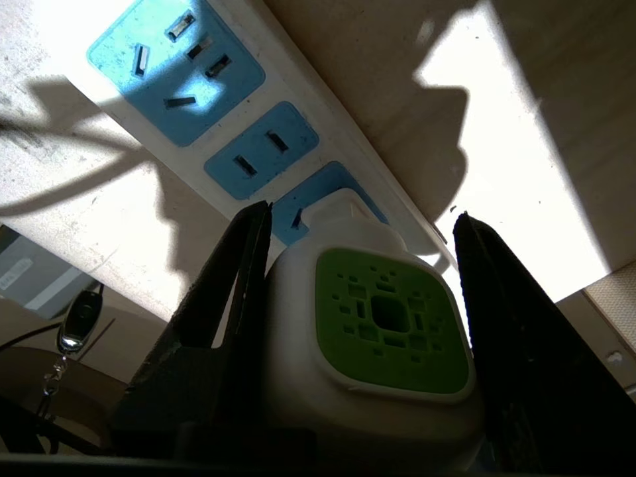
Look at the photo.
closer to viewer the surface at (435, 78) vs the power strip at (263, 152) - The power strip at (263, 152)
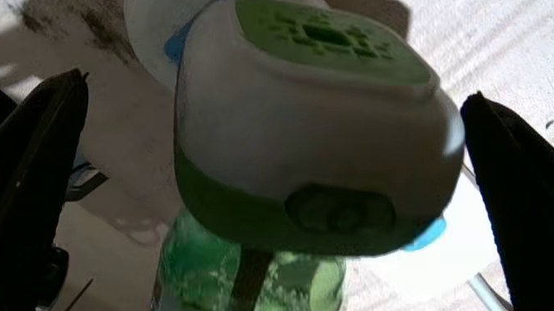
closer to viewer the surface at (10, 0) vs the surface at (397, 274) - The surface at (10, 0)
